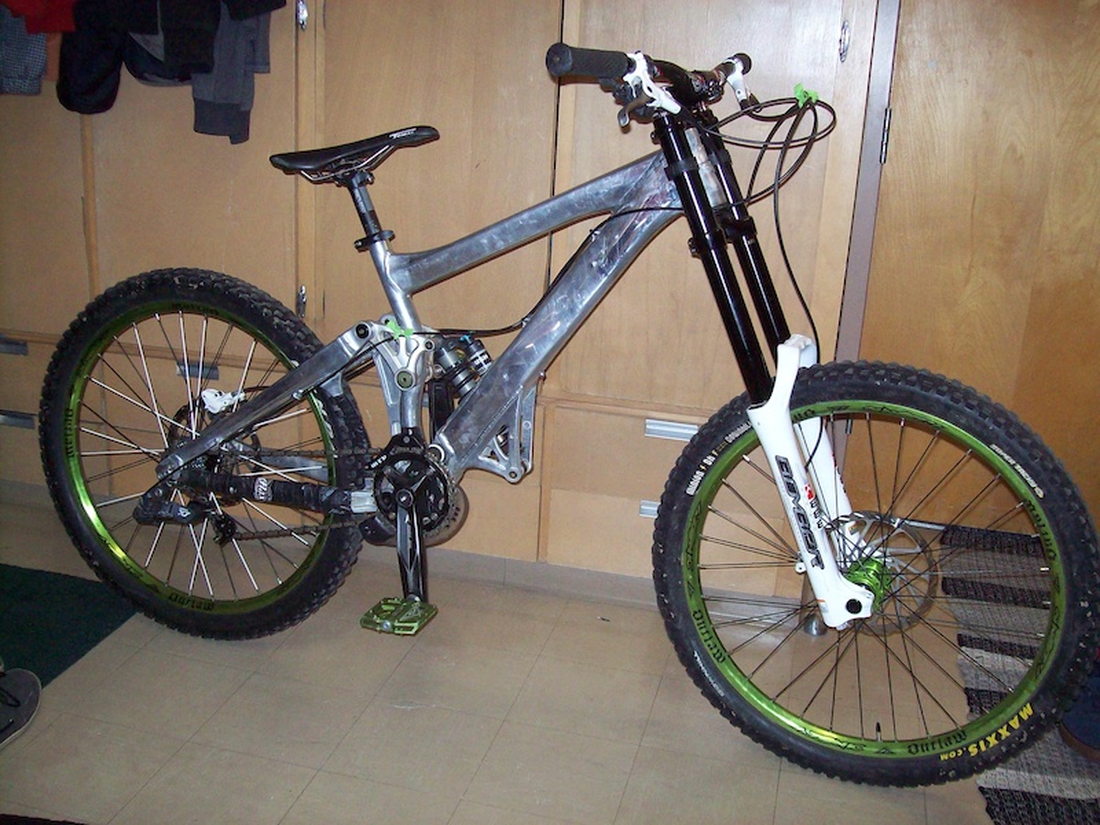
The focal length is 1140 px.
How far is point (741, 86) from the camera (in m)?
1.839
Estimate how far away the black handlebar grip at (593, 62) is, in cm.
138.1
